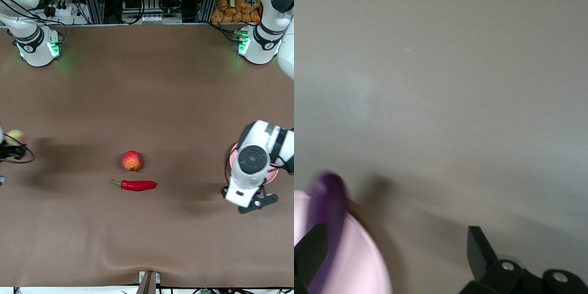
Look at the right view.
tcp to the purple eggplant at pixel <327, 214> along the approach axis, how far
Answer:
1.2cm
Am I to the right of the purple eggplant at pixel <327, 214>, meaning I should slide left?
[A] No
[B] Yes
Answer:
B
